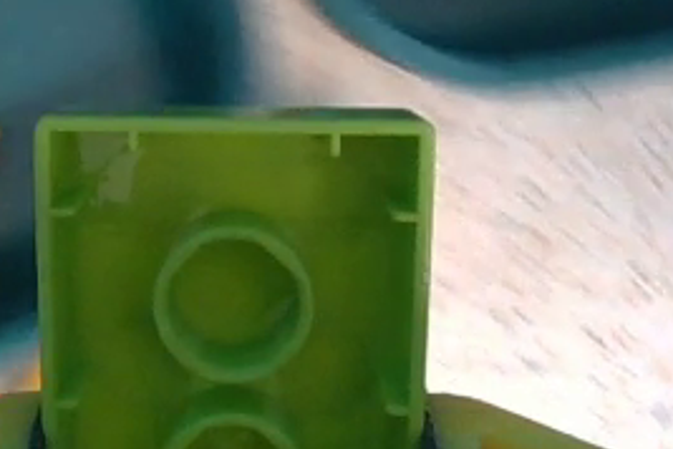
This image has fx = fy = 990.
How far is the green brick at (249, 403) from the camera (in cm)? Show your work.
Physical span ≈ 3.0 cm
Endpoints: (44, 403), (424, 403)
Apparent span = 424 - 44 = 380 px
Depth = focal length * physical span / apparent span = 990 * 3.0 / 380 = 7.8 cm
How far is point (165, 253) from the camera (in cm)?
8.1
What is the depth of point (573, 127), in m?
0.260
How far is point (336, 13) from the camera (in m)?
0.189
